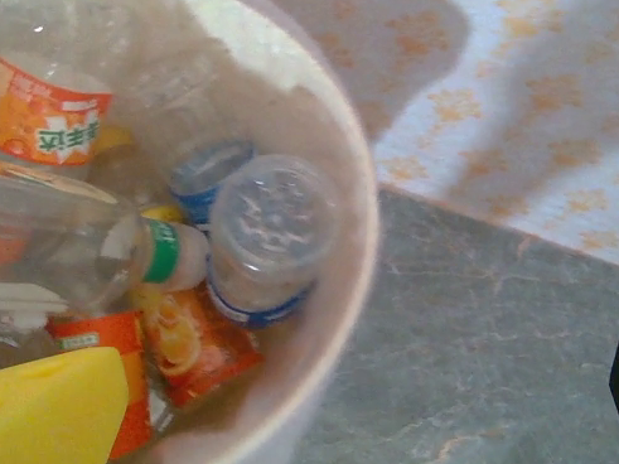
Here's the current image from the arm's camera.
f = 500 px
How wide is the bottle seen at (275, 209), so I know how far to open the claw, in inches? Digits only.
2.2
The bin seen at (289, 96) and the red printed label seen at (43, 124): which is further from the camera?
bin
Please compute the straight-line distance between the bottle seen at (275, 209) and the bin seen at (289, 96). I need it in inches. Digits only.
3.2
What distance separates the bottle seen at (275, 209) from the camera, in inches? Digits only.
9.4
